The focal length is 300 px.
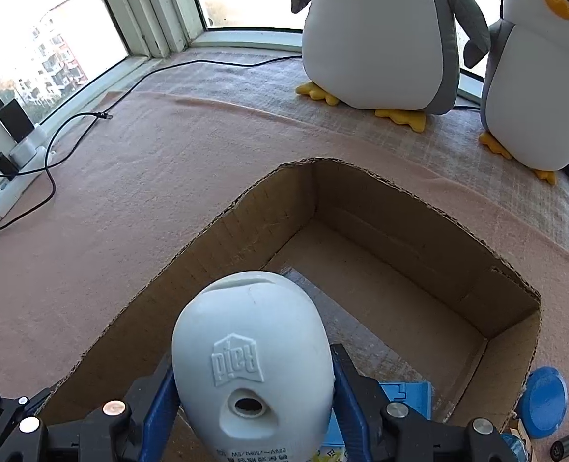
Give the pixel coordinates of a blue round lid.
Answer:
(544, 402)

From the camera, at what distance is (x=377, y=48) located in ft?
0.805

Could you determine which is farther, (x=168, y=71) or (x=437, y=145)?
(x=168, y=71)

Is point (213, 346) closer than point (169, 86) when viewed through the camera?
Yes

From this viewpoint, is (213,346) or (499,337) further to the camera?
(499,337)

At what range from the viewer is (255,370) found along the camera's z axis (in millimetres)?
75

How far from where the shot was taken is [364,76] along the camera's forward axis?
0.273 m

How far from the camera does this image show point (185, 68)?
441 millimetres

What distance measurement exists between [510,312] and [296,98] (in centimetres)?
30.4

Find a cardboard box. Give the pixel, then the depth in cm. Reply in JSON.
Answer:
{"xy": [401, 235], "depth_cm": 17.5}

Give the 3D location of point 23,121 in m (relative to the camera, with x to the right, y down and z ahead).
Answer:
(-0.381, -0.186, 0.309)

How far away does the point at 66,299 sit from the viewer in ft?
0.698

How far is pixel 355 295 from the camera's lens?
18.6 cm

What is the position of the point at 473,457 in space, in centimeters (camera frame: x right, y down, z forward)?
(5.0, 5.3, 4.9)

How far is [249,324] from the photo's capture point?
0.263 feet

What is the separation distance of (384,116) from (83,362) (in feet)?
1.103

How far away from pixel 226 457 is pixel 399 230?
0.493ft

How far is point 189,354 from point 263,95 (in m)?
0.336

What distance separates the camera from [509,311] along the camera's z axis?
0.424 ft
